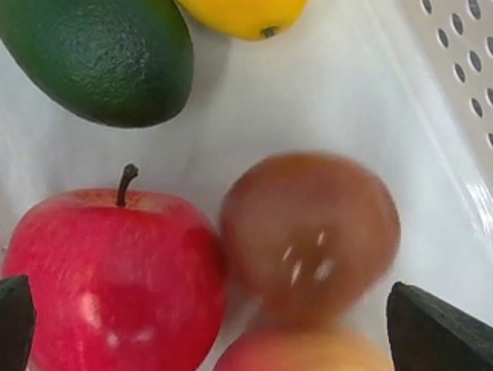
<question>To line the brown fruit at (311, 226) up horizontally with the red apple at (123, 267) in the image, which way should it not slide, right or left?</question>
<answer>Right.</answer>
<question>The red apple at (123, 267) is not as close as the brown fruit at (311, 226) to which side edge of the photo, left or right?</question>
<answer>Right.</answer>
